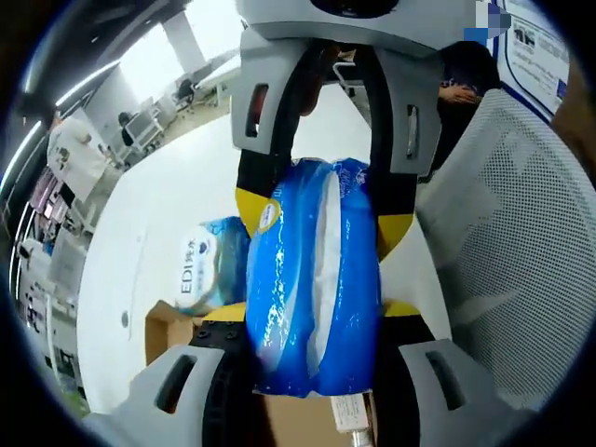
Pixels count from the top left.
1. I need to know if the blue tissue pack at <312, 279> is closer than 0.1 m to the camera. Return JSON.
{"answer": true}
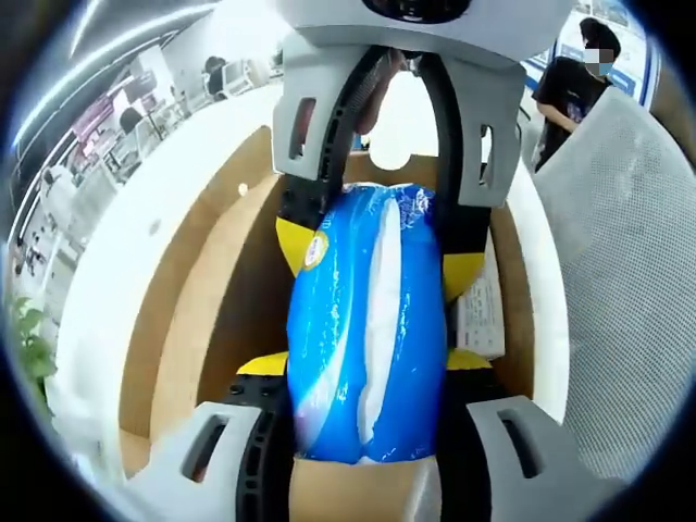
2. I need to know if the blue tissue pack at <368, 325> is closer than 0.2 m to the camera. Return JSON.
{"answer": true}
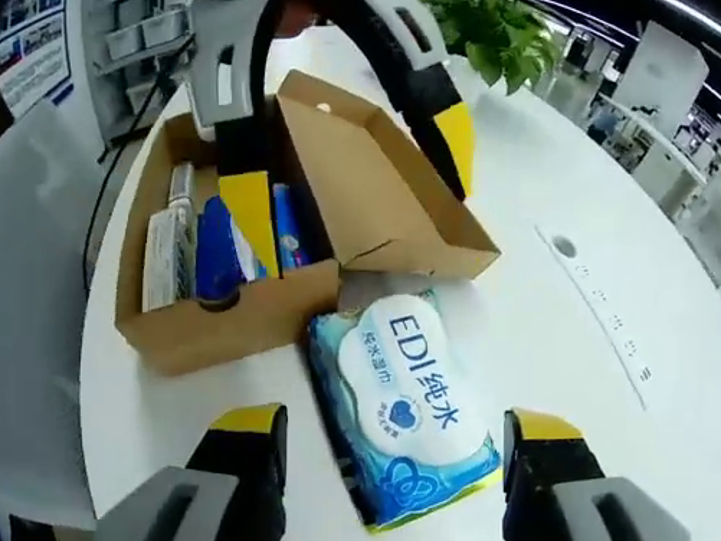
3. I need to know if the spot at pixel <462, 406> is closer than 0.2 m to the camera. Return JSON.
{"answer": true}
